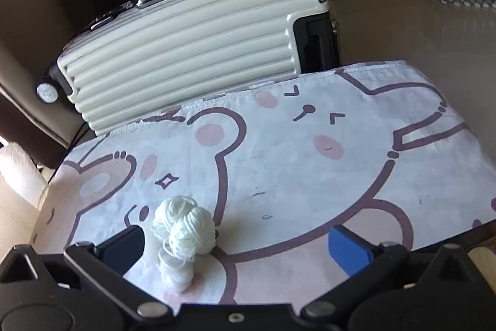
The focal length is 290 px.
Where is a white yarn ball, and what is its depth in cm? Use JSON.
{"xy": [182, 223], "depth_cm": 26.5}
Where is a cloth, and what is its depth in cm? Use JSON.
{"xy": [366, 149], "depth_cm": 32.6}
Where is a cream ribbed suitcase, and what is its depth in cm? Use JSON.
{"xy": [246, 24], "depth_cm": 39.7}
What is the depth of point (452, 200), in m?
0.243
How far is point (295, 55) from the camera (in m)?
0.438
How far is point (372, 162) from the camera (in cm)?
31.0
